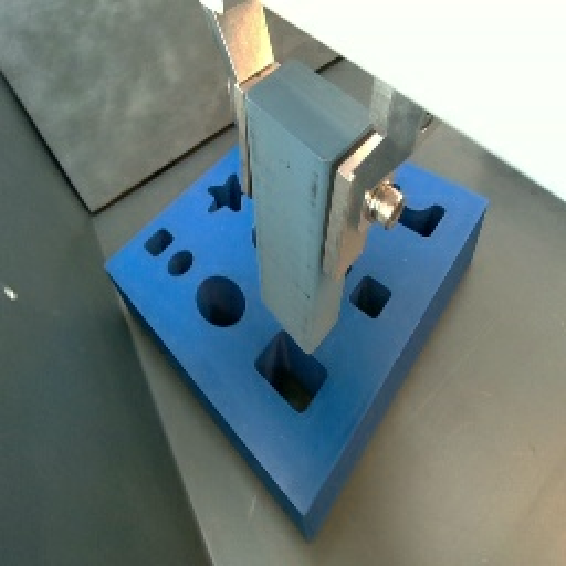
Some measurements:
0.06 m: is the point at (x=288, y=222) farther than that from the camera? Yes.
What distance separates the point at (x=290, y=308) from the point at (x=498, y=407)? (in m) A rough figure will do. 0.17 m.
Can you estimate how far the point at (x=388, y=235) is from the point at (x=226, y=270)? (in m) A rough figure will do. 0.13 m.
